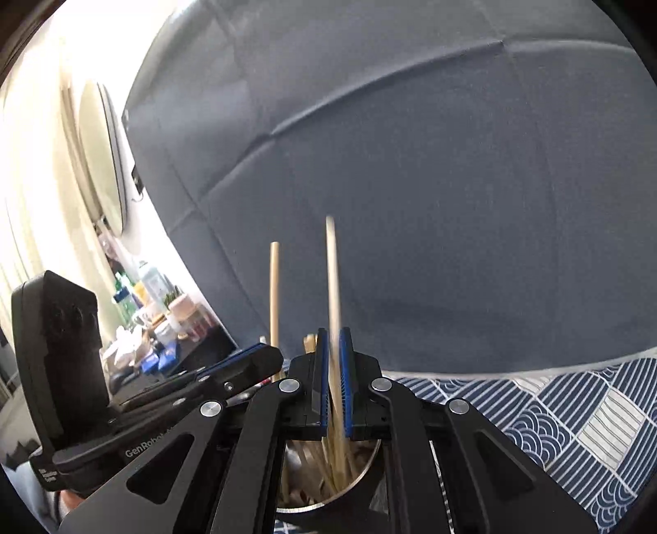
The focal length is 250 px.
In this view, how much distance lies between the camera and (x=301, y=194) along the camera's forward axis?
0.230 metres

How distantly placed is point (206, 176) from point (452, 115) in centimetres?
28.8

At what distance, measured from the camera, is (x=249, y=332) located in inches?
18.52

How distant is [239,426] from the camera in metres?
0.064

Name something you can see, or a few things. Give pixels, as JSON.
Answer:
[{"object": "blue patterned cloth", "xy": [554, 411]}, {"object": "blurred chopstick", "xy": [331, 267]}]

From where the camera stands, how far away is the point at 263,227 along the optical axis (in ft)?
0.924

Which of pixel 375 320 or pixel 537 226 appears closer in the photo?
pixel 537 226

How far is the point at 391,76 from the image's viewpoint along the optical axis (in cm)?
13.3

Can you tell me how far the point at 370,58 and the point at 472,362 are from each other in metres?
0.307

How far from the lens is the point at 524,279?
0.534 ft

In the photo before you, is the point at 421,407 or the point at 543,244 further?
the point at 543,244

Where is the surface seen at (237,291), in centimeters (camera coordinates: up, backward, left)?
(-2.9, -40.1, 14.9)

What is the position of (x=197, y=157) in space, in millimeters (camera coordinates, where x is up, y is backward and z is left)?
(151, -275, 171)

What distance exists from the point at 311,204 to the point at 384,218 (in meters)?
0.071

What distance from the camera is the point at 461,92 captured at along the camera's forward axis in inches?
4.63

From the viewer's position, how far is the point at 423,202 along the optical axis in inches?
7.02

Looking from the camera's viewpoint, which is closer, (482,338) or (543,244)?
(543,244)

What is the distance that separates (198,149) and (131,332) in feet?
1.898
